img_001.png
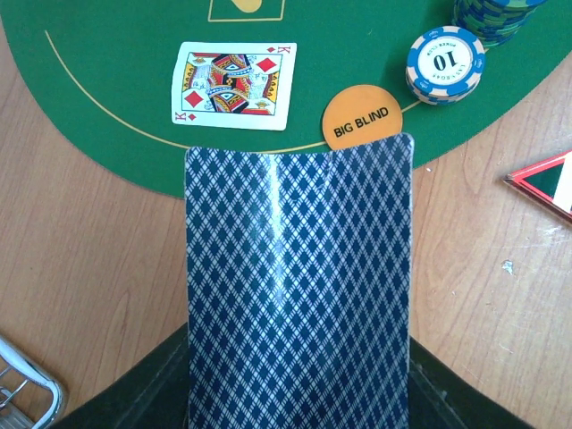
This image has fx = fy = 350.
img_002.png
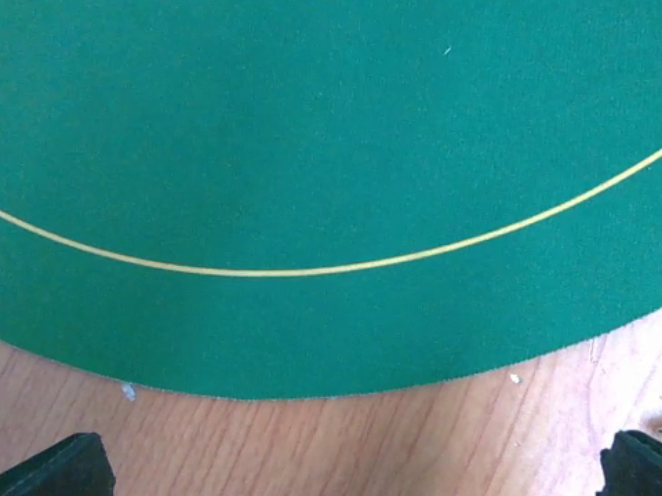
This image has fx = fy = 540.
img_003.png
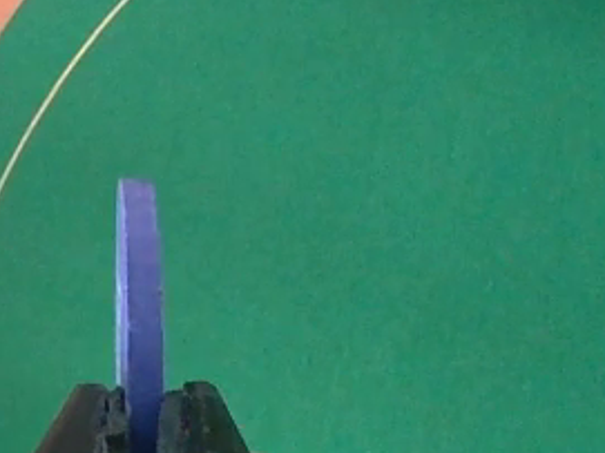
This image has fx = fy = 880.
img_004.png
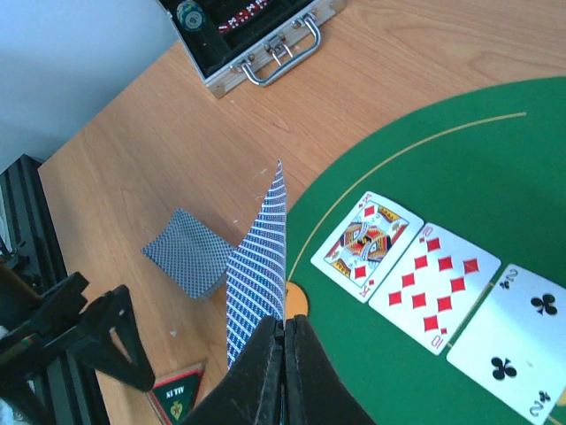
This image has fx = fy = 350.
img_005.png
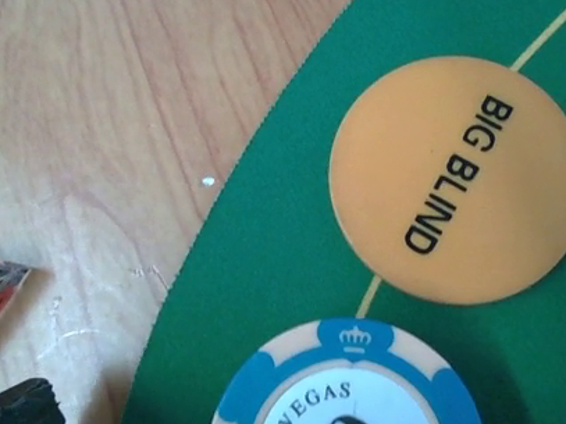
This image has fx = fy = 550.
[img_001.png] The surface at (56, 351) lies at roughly 25.8 cm from the camera.
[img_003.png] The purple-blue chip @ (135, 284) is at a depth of 9.1 cm.
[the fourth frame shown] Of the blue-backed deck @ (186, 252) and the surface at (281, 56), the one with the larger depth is the surface at (281, 56).
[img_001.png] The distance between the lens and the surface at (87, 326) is 25.5 cm.
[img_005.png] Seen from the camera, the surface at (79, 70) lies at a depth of 12.3 cm.
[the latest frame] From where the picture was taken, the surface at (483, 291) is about 9.7 cm away.
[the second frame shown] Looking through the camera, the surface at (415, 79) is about 16.1 cm away.
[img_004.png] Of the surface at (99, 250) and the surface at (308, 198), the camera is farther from the surface at (99, 250).
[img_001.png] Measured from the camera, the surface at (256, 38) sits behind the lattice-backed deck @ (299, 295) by 16.0 cm.
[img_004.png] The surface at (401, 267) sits 28.0 cm from the camera.
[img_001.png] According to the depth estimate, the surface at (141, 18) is 26.4 cm from the camera.
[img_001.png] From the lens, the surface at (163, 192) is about 24.8 cm away.
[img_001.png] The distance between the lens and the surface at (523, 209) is 19.8 cm.
